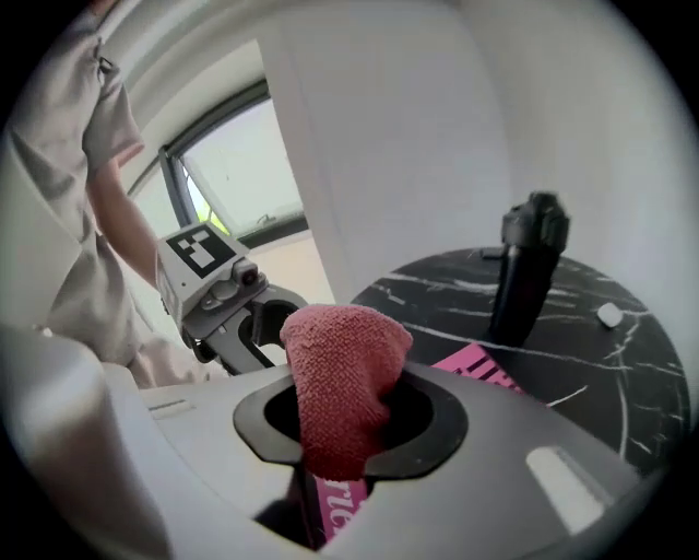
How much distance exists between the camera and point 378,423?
0.200 ft

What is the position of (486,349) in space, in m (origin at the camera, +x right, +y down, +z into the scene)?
(0.212, 0.115, 0.207)

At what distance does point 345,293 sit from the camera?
815 mm

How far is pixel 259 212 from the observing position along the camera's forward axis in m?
1.103

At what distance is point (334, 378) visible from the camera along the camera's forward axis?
0.197ft

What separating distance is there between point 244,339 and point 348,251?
0.619 metres

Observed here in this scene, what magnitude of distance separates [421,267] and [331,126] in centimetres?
61.8

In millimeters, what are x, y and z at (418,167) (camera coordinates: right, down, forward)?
(266, -440, 569)

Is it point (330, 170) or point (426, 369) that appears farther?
point (330, 170)

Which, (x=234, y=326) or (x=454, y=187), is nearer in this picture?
(x=234, y=326)

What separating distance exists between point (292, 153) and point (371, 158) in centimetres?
31.2

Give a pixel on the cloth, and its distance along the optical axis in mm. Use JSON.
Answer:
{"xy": [343, 360], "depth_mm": 63}

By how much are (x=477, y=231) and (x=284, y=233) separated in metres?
1.090

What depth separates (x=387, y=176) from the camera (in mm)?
586

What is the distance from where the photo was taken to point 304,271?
1108mm

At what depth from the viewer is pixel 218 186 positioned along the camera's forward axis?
0.943 meters

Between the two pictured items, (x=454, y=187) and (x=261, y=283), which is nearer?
(x=261, y=283)

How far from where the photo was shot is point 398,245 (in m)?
0.700
